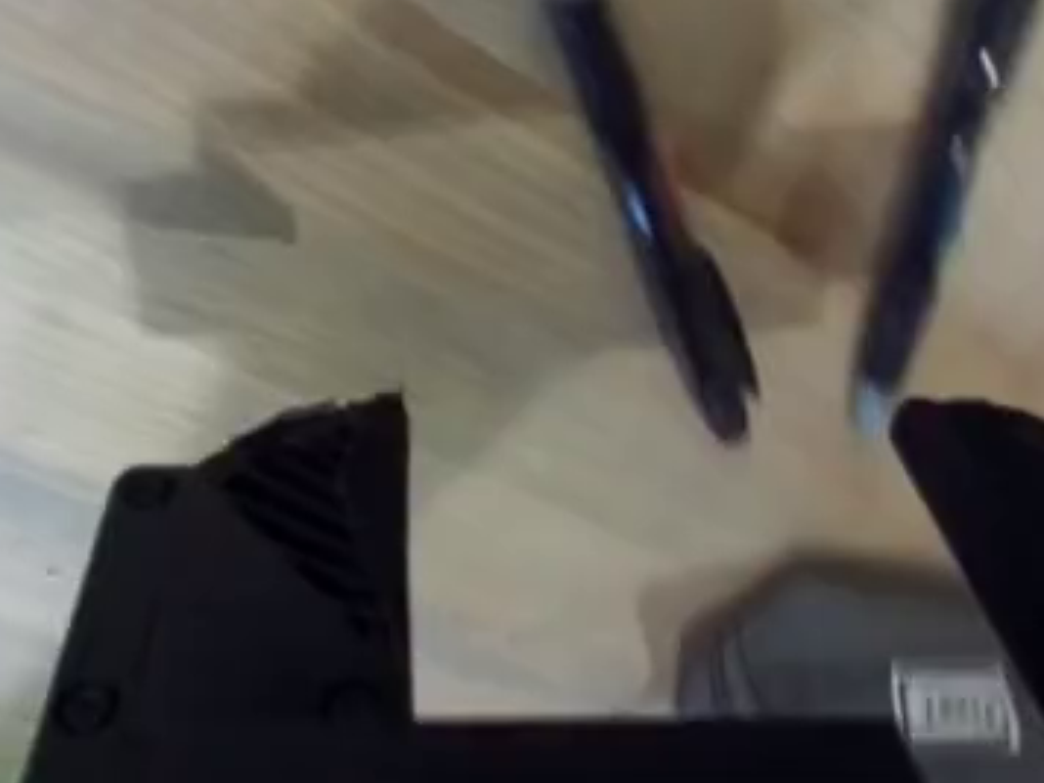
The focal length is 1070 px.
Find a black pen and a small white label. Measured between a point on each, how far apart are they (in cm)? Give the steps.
Black pen: at (699, 321), depth ≈ 25.4 cm
Small white label: at (954, 702), depth ≈ 29.6 cm
Gap in the image plane ≈ 13.3 cm
Depth gap = 29.6 − 25.4 = 4.2 cm
Total distance = √(gap in the image plane² + depth gap²) = √(13.3² + 4.2²) = 13.9 cm
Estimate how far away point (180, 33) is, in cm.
20.3
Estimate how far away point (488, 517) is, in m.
0.29
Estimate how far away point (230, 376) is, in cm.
25.0
